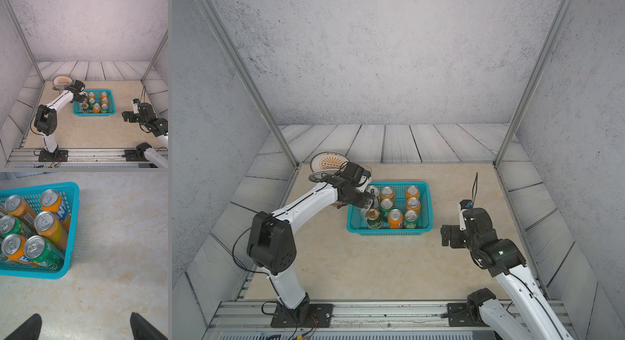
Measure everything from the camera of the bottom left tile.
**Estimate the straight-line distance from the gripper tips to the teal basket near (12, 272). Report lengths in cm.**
22.6

